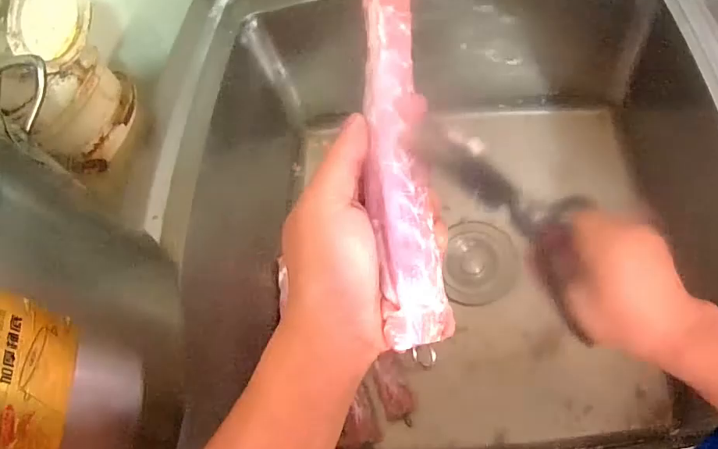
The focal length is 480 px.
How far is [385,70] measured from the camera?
9.68 inches

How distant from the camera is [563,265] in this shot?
0.906 ft

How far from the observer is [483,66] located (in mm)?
619

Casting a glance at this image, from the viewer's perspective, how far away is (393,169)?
0.237 meters

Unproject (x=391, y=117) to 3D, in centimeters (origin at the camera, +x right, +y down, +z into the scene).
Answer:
(1.5, -5.4, 24.1)

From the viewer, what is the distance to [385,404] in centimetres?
53.4

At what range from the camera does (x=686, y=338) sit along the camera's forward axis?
242 mm

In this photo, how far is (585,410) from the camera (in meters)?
0.476

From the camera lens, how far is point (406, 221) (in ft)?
0.777

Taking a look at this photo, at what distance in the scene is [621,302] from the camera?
0.861 ft
